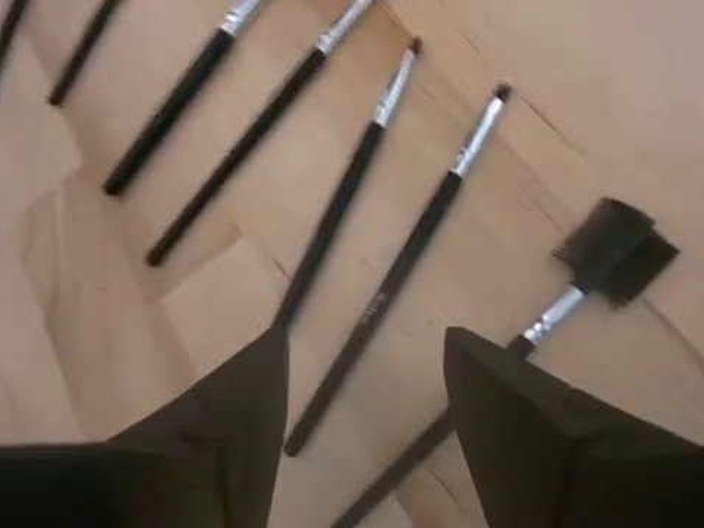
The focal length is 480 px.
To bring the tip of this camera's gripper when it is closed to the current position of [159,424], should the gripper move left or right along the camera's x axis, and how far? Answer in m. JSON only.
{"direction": "left", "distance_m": 0.029}

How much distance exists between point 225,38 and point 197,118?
3.5cm

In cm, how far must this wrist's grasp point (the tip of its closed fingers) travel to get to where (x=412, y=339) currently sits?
4.6

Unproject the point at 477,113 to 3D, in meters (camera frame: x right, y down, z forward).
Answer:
(0.043, -0.051, 0.165)

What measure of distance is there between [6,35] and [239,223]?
180mm

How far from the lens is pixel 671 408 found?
13.3 cm

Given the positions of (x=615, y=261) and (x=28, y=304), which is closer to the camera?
(x=615, y=261)

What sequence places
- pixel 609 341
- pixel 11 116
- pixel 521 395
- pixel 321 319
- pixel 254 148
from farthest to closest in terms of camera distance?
1. pixel 11 116
2. pixel 254 148
3. pixel 321 319
4. pixel 609 341
5. pixel 521 395

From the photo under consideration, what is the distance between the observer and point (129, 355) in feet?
0.576

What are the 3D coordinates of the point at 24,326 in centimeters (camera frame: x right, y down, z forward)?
(-13.7, 2.6, 19.1)

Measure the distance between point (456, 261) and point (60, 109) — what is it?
0.193 metres

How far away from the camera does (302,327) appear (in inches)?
6.39

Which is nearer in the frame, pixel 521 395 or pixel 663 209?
pixel 521 395

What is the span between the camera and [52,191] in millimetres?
204

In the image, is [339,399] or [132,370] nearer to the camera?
[339,399]

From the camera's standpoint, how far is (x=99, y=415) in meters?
0.173

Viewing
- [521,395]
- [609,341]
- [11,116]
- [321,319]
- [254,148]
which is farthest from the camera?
[11,116]

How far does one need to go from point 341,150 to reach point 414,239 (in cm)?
4.4

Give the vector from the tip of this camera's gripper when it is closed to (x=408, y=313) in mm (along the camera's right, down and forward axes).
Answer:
(14, -3, 45)

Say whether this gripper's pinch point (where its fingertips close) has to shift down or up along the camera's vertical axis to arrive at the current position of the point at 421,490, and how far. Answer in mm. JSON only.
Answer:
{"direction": "down", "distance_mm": 48}

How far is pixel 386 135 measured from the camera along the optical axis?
171mm

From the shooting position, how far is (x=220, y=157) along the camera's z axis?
0.611 feet

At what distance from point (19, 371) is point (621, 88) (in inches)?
9.63

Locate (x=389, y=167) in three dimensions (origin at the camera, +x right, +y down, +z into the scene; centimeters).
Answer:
(1.3, -3.4, 16.8)

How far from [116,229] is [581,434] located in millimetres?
183

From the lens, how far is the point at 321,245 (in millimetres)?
166

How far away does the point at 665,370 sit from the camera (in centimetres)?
13.5
